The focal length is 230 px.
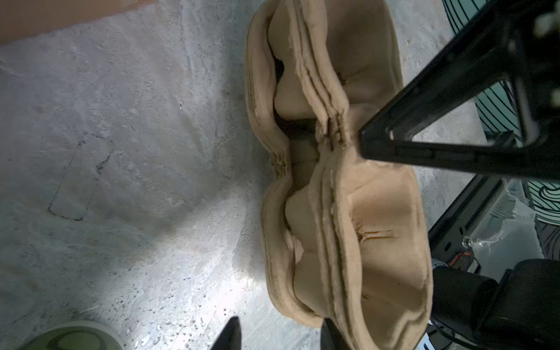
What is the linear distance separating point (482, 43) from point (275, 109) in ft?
0.335

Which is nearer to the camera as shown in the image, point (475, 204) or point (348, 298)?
point (348, 298)

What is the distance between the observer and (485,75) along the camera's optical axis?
9.4 cm

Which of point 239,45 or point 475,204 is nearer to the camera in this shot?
point 239,45

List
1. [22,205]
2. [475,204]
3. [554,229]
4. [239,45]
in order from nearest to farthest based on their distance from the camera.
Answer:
[22,205], [239,45], [475,204], [554,229]

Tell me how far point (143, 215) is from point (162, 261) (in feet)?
0.113

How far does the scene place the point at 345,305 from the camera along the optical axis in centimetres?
9.3

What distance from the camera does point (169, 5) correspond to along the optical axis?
0.188 m

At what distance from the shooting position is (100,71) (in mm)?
165

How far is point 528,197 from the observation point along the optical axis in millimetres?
427

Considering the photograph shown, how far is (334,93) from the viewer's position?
4.16 inches

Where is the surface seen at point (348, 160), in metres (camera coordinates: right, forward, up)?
(0.029, 0.101, 0.005)

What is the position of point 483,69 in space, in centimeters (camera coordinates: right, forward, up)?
(7.7, 9.2, 3.7)

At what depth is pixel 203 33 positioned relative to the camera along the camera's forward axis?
0.646 ft

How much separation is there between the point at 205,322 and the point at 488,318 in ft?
0.794

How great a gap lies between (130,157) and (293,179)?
0.117m

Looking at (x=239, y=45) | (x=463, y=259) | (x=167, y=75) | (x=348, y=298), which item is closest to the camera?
(x=348, y=298)

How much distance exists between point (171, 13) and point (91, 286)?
193 mm

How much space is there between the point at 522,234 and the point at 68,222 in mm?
608

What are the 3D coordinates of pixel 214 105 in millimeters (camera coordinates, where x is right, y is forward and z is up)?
(-53, 196, 52)

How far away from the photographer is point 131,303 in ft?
0.525

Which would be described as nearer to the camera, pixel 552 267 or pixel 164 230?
pixel 164 230

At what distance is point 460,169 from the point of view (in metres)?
0.091
